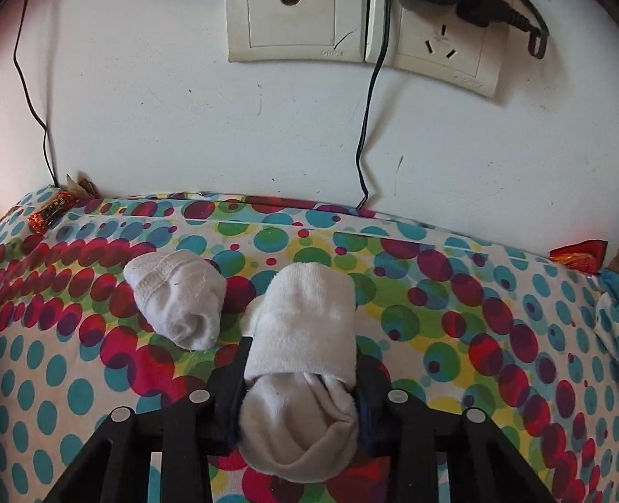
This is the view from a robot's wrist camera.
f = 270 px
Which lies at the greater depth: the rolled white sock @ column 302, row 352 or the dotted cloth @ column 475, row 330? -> The dotted cloth.
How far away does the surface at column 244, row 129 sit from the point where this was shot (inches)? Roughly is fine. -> Around 7 inches.
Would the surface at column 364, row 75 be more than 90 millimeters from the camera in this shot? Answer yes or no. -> Yes.
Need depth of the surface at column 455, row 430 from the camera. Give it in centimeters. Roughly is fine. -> Around 6 centimeters.
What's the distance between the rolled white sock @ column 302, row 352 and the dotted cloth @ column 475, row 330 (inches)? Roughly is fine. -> Around 5 inches.
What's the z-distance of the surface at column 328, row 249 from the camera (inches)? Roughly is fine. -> Around 7 inches.
